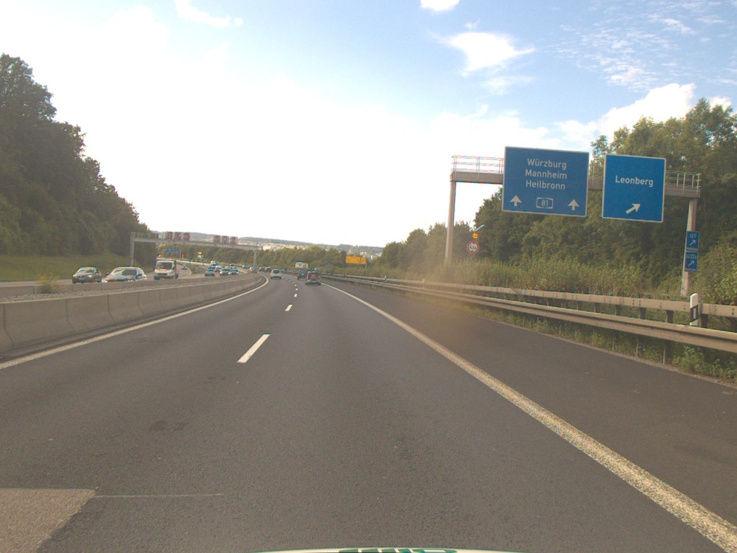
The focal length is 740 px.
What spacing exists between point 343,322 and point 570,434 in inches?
646

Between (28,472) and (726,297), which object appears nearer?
(28,472)

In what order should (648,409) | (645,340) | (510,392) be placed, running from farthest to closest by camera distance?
(645,340) → (510,392) → (648,409)

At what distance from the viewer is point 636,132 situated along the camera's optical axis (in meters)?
61.7

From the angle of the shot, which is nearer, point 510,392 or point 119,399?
point 119,399

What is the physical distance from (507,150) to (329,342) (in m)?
33.9

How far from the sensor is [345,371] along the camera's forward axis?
465 inches

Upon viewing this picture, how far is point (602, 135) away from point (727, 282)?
6188 centimetres

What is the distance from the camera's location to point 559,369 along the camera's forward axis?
1239 centimetres

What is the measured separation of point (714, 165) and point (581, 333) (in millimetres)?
43135

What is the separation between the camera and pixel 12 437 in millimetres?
6800

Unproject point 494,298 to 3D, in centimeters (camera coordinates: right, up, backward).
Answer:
(486, -83, -2876)

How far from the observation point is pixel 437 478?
5.65 m

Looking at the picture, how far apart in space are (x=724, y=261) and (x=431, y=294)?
106ft

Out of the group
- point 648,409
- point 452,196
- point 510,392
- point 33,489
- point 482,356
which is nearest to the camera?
point 33,489

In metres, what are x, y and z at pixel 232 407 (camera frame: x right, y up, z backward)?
(-1.55, -1.42, -8.47)

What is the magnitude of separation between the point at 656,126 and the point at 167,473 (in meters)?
66.4

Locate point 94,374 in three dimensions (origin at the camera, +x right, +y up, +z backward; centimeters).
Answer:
(-405, -139, -1097)

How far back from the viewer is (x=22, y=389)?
952 centimetres

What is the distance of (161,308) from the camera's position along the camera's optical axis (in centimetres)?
2751

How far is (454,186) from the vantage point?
158 ft

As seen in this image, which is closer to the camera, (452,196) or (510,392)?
(510,392)

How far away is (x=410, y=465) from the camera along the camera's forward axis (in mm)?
6016
